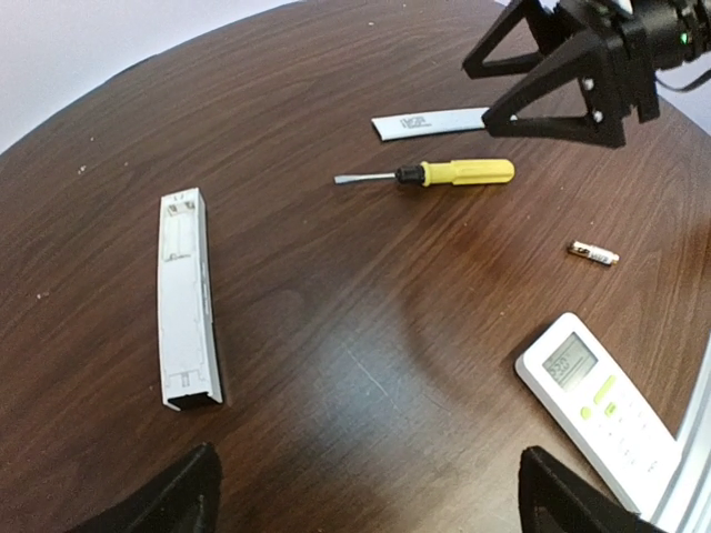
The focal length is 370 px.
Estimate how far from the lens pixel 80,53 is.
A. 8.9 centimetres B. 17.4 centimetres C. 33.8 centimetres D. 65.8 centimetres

C

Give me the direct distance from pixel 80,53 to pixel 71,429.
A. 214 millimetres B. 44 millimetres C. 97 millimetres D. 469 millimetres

D

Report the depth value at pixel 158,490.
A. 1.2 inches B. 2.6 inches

B

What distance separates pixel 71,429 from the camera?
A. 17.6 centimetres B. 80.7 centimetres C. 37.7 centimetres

A

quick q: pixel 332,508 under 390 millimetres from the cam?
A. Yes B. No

A

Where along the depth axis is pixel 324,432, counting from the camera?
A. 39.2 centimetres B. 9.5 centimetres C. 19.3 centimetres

C

